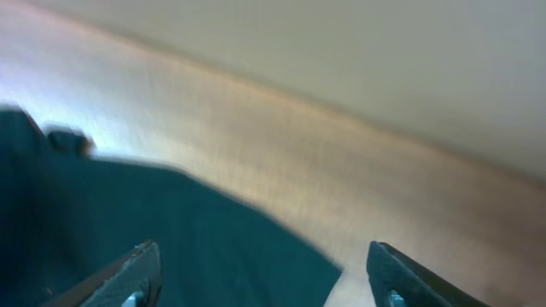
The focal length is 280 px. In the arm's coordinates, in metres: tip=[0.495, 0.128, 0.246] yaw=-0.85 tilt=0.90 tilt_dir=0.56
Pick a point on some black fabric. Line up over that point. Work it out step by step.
Black fabric: at (84, 205)
Going straight down, the gripper lands at: (227, 277)
Offset right in the picture ~ -0.173 m
Offset up in the picture ~ 0.072 m
Picture right, in the arm's axes = (cos(yaw), sin(yaw)) = (cos(-0.85), sin(-0.85)) = (0.660, -0.751)
Picture up, in the arm's axes = (-sin(yaw), cos(yaw)) = (0.751, 0.660)
Move = offset right * picture right + offset up * picture up = -0.173 * (0.660, -0.751) + 0.072 * (0.751, 0.660) = (-0.060, 0.177) m
Target = tip + move = (0.495, 0.128) + (-0.060, 0.177) = (0.435, 0.305) m
Length of the move = sqrt((-0.060)**2 + 0.177**2) = 0.187 m
Lined up before the move (within 0.02 m)? 0.187 >= 0.02, so no
